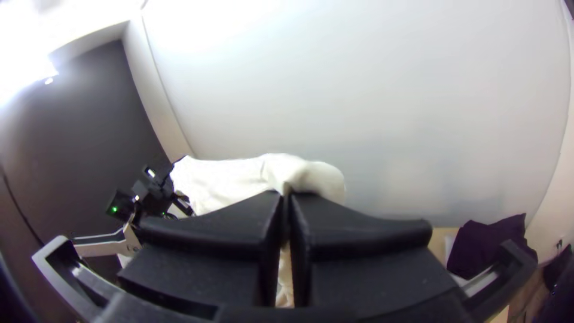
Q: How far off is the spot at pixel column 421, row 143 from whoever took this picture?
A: About 509 mm.
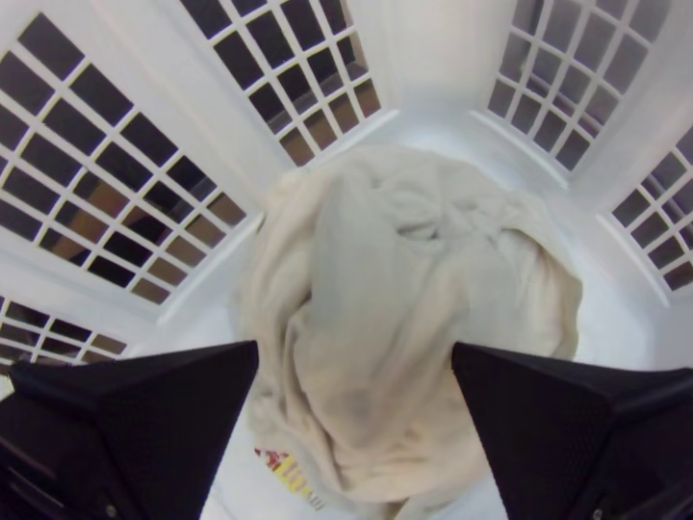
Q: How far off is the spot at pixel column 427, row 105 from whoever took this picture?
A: About 219 mm.
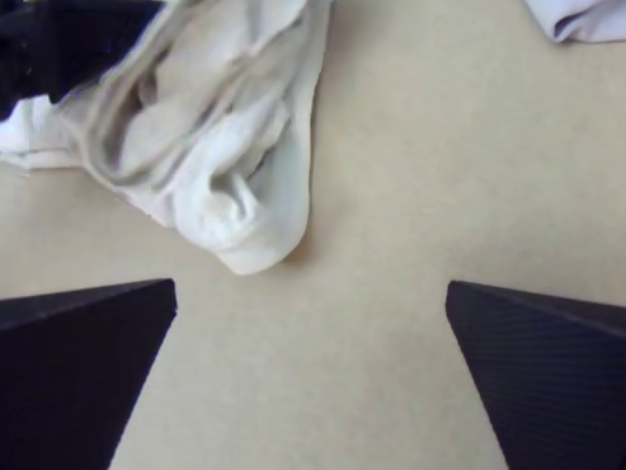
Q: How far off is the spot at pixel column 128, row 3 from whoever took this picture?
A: About 171 mm.
